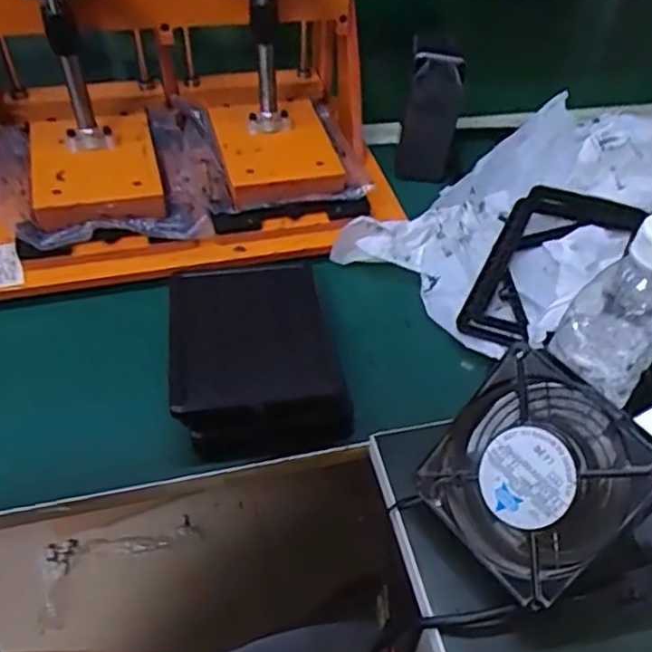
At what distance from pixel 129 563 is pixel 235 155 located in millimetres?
886

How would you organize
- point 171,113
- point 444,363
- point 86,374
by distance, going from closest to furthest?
1. point 444,363
2. point 86,374
3. point 171,113

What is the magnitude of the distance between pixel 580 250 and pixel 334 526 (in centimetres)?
88.3

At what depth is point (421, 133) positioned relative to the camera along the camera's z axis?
721mm

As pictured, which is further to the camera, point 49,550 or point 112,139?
point 49,550

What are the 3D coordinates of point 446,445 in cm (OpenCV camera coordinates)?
(7.9, 7.8, 42.2)

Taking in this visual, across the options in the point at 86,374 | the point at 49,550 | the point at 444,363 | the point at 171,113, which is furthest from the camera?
the point at 49,550

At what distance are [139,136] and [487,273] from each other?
35.1 cm

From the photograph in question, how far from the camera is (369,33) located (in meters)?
1.059

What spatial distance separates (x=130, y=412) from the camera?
644 millimetres

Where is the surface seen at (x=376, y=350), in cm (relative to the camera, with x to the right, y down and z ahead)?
(4.4, 2.3, 57.5)

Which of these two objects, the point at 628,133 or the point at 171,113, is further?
the point at 171,113

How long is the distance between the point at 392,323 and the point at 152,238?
0.217 meters

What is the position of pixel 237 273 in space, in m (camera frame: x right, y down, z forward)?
(-0.073, -0.042, 0.592)

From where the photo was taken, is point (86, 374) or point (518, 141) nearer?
point (86, 374)

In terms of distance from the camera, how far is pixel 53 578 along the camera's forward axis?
3.931 ft

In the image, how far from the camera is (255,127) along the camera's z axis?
0.673 metres

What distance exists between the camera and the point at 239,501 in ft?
4.222

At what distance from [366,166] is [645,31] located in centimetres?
84.3

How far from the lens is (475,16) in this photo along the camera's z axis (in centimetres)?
112.0

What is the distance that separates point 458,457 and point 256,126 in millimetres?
399

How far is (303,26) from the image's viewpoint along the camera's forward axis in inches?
26.24

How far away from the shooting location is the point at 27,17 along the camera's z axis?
59.7 cm
